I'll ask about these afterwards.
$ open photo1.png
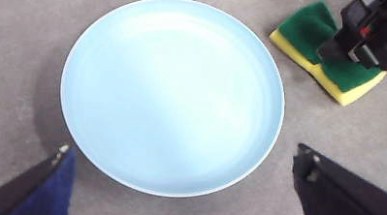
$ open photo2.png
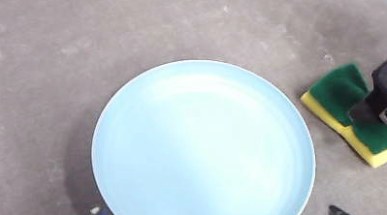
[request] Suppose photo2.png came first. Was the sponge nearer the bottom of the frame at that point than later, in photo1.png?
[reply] yes
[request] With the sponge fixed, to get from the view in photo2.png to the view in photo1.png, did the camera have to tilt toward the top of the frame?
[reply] no
